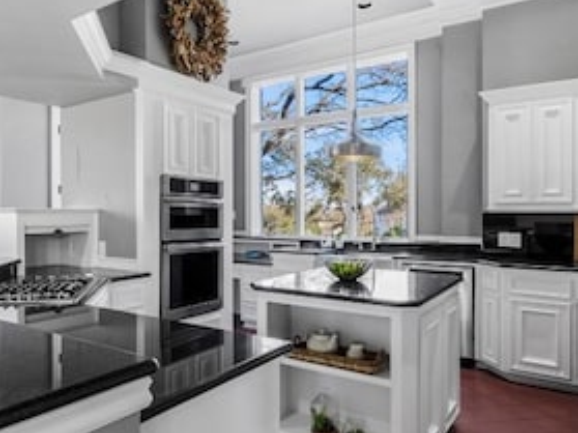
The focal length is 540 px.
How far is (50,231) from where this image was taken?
3423 millimetres

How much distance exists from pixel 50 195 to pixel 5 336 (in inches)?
188

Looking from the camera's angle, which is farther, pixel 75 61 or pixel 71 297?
pixel 75 61

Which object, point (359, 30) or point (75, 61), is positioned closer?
point (75, 61)

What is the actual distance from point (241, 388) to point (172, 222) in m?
2.56

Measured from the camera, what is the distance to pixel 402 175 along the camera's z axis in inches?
222

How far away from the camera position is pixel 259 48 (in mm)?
6355

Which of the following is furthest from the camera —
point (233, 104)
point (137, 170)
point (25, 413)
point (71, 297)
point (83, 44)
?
point (233, 104)

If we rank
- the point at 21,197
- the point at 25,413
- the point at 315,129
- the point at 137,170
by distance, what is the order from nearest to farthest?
the point at 25,413
the point at 137,170
the point at 21,197
the point at 315,129

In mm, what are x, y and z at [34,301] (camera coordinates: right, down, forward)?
(-1077, 361, 2167)

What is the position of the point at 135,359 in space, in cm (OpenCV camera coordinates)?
(-26, 25, 89)

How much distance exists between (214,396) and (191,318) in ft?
8.92

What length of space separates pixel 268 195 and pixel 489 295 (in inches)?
122

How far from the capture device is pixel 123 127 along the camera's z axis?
3668mm

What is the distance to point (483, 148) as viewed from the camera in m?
4.86

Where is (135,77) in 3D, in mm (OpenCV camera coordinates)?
(-1005, -885, 3469)

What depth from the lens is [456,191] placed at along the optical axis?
16.6 ft

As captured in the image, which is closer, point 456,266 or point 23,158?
point 456,266

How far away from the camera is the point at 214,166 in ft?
13.7

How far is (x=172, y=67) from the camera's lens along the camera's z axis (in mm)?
3855

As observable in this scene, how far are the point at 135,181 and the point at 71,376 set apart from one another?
9.60ft

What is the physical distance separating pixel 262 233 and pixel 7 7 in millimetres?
4654

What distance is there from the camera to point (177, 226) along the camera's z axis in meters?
3.78
